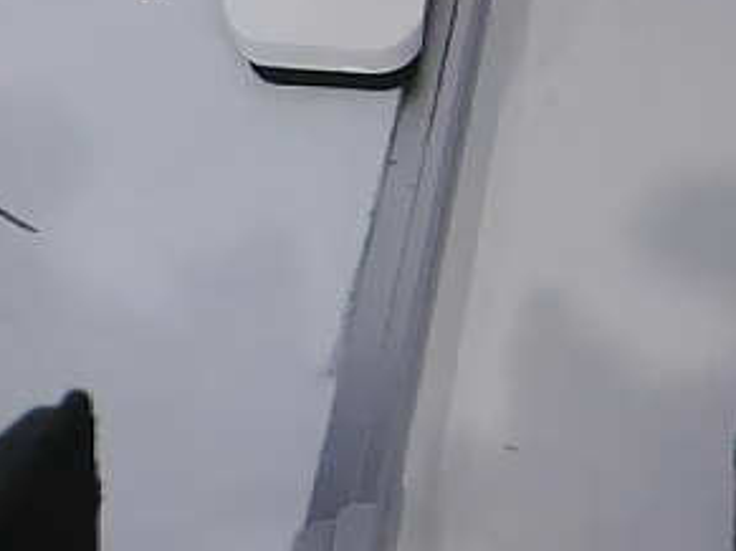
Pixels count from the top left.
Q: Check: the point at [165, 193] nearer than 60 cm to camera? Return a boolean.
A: true
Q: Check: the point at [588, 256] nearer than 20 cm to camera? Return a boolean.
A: false
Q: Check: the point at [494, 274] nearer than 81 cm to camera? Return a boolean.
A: true
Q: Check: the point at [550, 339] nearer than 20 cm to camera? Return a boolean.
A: false
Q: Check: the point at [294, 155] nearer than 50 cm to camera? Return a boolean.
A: true
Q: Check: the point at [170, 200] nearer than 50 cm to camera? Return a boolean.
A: true
